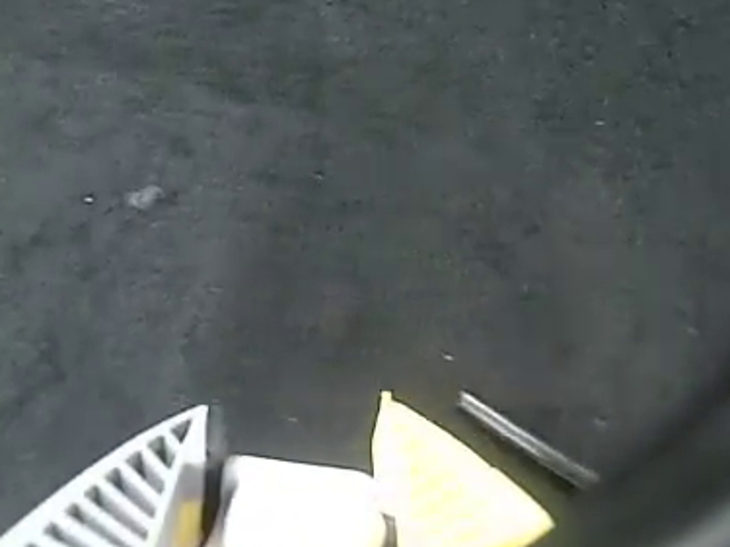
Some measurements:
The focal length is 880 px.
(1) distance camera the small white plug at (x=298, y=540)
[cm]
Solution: Approx. 10.5 cm
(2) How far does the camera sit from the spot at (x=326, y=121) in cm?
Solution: Approx. 21.6 cm
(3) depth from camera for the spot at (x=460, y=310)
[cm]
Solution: Approx. 19.8 cm
